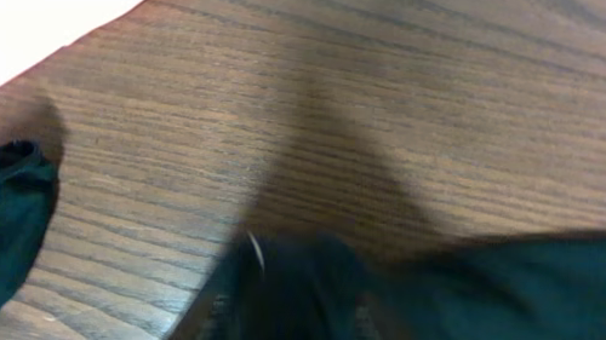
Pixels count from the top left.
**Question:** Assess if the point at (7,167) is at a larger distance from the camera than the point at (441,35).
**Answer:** no

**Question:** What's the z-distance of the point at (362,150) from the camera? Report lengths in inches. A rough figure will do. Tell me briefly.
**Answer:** Close to 9 inches.

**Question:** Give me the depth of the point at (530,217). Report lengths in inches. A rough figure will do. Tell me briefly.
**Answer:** Close to 9 inches.

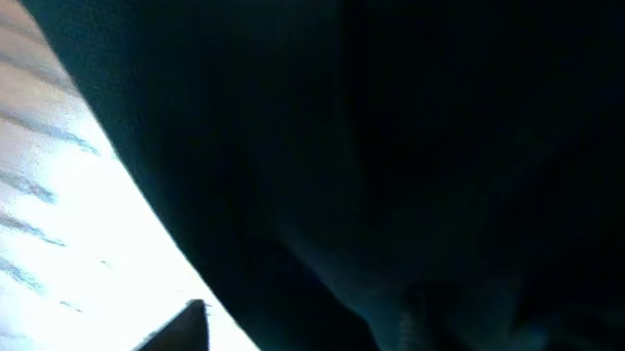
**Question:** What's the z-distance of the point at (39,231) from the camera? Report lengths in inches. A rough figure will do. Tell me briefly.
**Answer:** Close to 4 inches.

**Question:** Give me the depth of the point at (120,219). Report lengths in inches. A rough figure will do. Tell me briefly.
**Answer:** Close to 4 inches.

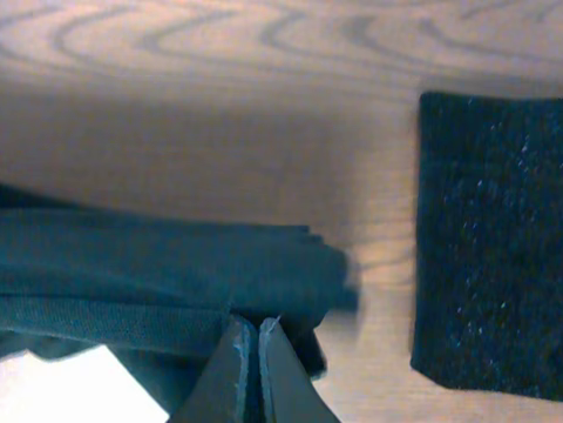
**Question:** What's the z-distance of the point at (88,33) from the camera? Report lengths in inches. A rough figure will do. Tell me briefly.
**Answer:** Close to 16 inches.

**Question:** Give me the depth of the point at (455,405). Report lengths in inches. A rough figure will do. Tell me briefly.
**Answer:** Close to 15 inches.

